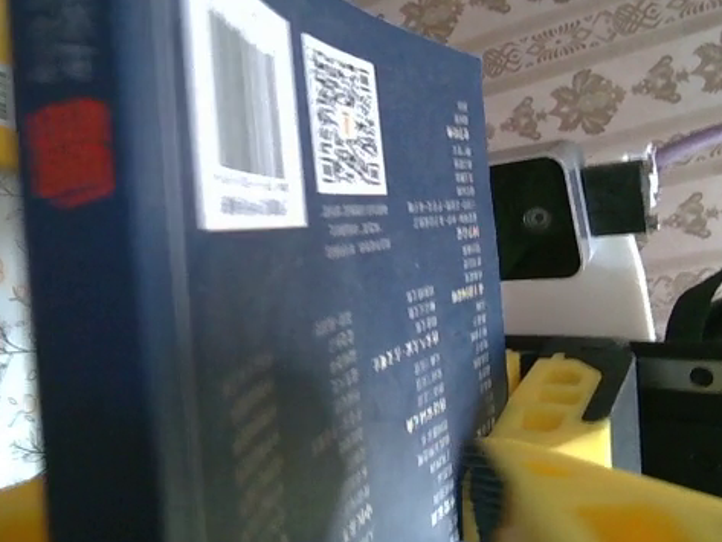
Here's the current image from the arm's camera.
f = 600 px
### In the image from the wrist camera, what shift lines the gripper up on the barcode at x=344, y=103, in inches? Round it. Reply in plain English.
Depth aside, aligning with the barcode at x=344, y=103 needs a move of 0 inches right and 2 inches up.

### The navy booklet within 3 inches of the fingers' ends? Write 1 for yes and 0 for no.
1

